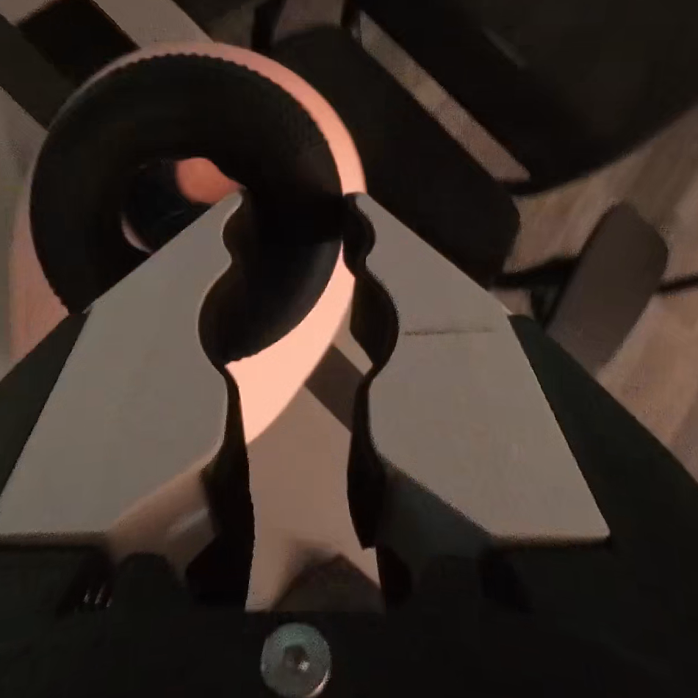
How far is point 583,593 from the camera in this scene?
66mm

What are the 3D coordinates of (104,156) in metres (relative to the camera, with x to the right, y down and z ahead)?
(-0.062, -0.049, 0.137)

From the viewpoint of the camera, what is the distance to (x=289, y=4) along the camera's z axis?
1.327 meters

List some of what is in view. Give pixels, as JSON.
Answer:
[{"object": "black ribbed ring", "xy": [147, 112]}]

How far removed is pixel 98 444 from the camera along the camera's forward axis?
7.5cm

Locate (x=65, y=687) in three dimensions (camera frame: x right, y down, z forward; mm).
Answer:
(-24, 27, 52)

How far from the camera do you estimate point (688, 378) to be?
65.66 inches

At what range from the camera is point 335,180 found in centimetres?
13.4

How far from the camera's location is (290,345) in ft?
0.625

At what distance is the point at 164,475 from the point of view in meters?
0.071

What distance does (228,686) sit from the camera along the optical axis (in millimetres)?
53
